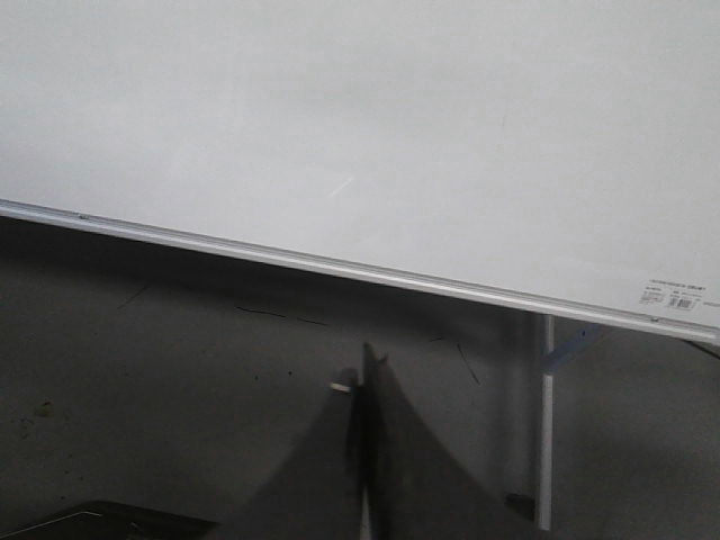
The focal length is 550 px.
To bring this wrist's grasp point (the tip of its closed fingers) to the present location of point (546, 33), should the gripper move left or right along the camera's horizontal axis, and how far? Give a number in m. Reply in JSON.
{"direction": "right", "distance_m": 0.124}

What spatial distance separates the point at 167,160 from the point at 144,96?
0.054 m

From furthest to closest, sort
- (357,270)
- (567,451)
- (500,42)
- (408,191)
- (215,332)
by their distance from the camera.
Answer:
(215,332) > (567,451) > (357,270) > (408,191) > (500,42)

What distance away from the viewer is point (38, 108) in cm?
45.6

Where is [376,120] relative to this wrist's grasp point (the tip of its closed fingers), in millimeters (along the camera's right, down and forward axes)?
(12, -136, 307)

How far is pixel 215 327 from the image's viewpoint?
1.155m

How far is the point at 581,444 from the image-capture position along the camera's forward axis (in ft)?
3.495

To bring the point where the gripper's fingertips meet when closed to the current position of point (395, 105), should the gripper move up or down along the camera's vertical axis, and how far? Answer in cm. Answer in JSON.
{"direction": "up", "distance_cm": 14.5}

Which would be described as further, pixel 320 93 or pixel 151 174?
pixel 151 174

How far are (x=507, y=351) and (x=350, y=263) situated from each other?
760 millimetres

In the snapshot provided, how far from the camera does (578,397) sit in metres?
1.105

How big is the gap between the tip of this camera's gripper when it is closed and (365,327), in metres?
1.060

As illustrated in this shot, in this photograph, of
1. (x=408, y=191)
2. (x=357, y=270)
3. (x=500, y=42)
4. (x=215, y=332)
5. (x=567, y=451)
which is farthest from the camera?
(x=215, y=332)

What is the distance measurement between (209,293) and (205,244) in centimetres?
71.3

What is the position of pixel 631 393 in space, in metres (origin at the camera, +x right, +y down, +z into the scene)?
(0.551, 0.273, 1.120)

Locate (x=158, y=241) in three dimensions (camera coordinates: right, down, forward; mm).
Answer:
(-183, -15, 512)

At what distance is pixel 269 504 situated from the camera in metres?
0.067

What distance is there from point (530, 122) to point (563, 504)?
85.5 centimetres

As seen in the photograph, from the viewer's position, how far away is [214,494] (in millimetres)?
1009

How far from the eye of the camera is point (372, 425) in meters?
0.089

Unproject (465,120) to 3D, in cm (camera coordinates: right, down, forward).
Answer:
(8.1, -10.1, 41.4)

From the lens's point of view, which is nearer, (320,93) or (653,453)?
(320,93)

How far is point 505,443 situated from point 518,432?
34mm

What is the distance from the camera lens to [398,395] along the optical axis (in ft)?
0.321

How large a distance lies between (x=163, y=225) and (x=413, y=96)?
0.252 m

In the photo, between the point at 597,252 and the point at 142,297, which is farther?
the point at 142,297

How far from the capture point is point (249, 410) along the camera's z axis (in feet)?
3.552
